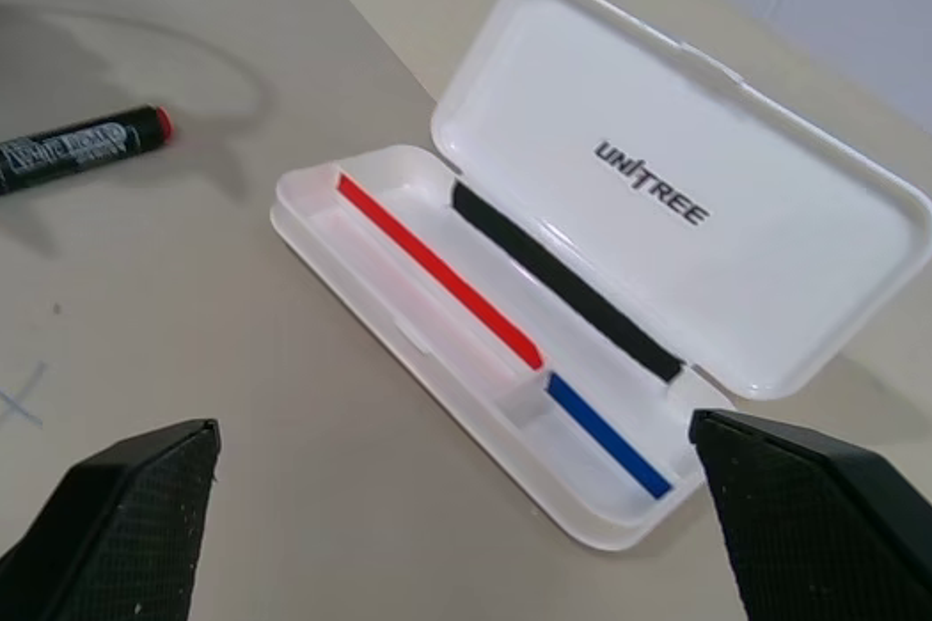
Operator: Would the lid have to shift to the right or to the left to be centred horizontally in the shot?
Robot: Left.
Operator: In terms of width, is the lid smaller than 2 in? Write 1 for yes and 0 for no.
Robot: 0
